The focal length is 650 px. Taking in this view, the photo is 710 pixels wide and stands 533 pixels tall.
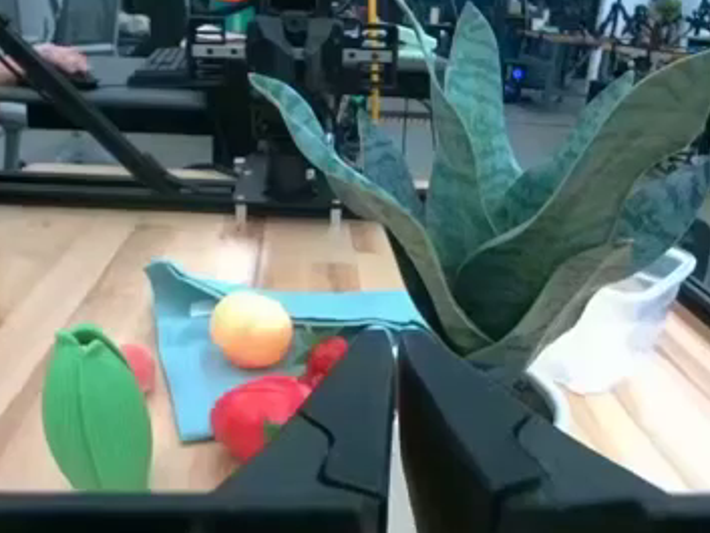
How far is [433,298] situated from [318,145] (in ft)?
0.270

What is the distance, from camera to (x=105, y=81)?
3.811 ft

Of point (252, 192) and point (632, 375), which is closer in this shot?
point (632, 375)

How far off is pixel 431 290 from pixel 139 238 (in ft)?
1.590

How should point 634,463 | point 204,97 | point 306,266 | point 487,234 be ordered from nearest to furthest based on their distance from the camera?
point 487,234 → point 634,463 → point 306,266 → point 204,97

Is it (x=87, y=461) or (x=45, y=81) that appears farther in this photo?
(x=45, y=81)

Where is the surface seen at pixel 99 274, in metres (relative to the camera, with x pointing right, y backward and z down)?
(-0.231, -0.582, 0.007)

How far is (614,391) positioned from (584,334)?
55 mm

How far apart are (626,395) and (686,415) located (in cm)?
3.8

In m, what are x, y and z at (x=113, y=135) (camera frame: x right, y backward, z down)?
(-0.274, -0.726, -0.149)

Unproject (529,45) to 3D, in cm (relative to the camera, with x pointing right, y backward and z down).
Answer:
(118.5, -441.1, -150.8)

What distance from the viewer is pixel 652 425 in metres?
0.427

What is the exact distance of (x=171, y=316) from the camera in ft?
1.633

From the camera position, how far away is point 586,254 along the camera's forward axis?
0.218 metres

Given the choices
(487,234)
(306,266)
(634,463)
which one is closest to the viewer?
(487,234)

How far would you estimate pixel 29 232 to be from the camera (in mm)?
665

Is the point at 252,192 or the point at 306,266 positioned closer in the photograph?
the point at 306,266

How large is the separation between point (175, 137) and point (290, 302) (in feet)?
2.173

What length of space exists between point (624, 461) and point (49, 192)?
64.6 cm

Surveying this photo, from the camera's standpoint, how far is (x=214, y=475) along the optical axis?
0.355 meters

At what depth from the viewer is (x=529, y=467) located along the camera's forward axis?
0.064 meters

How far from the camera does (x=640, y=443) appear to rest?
409 millimetres

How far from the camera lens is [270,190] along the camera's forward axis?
76.2 cm
